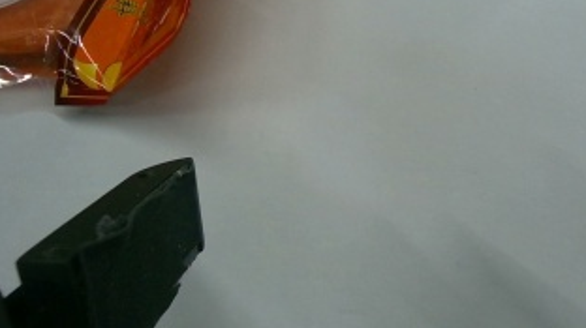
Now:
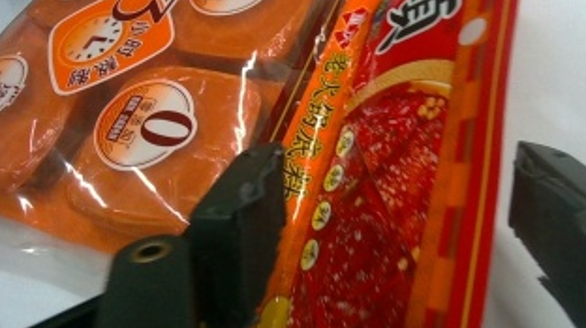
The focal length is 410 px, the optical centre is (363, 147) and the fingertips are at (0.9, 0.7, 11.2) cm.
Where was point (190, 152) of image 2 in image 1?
out of view
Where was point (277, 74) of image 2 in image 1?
out of view
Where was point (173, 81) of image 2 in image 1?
out of view
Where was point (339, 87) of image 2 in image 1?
out of view
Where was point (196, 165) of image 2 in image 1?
[47, 0]
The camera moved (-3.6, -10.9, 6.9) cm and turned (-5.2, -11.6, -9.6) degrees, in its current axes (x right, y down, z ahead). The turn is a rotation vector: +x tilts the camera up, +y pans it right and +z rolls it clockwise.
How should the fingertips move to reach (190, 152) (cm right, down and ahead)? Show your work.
In image 1: out of view, so can't triangulate
Depth ~ 13.1 cm
Right of the camera = (x - centre x) * depth / focal length = (190 - 363) * 13.1 / 410 = -5.5 cm
Down from the camera = (y - centre y) * depth / focal length = (152 - 147) * 13.1 / 410 = 0.2 cm
Offset = (right, down, depth) - fingertips = (-5.5, 0.2, 13.1) - (0.9, 0.7, 11.2) = (-6.4, -0.5, 1.9) cm
Between the fingers? no
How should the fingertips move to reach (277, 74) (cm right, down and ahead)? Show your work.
In image 1: out of view, so can't triangulate
Depth ~ 14.6 cm
Right of the camera = (x - centre x) * depth / focal length = (277 - 363) * 14.6 / 410 = -3.1 cm
Down from the camera = (y - centre y) * depth / focal length = (74 - 147) * 14.6 / 410 = -2.6 cm
Offset = (right, down, depth) - fingertips = (-3.1, -2.6, 14.6) - (0.9, 0.7, 11.2) = (-4.0, -3.3, 3.4) cm
Between the fingers? no
